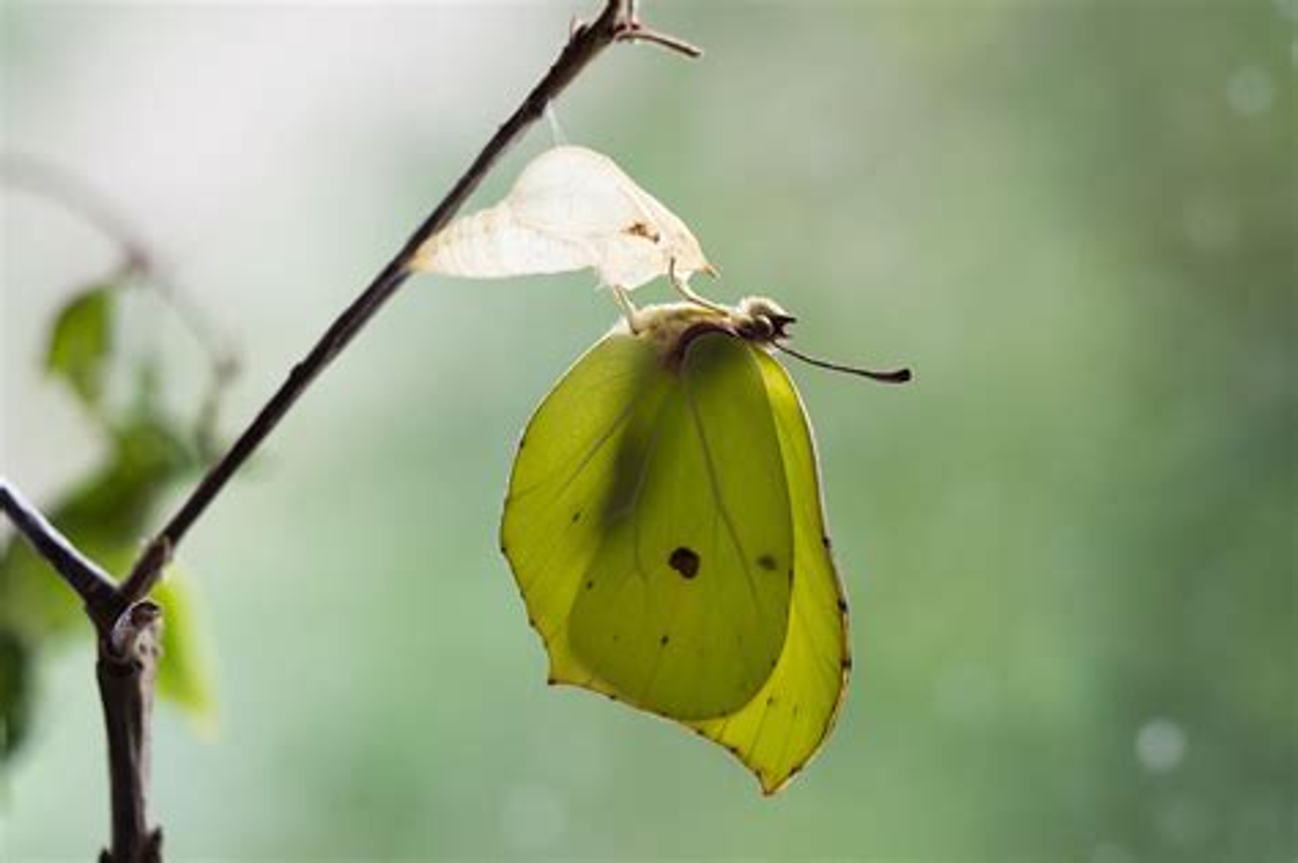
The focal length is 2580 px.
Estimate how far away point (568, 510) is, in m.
0.210
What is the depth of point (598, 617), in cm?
21.1
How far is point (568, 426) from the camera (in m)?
0.206
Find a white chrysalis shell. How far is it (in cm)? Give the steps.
Pixel: (568, 228)
Edges: (420, 247), (688, 228)
Size in the image = √((688 - 420)² + (247 - 228)²) = 269 px
Actual size ≈ 2.0 cm
Depth = focal length · actual size / size in the image = 2580 · 2.0 / 269 = 19.2 cm
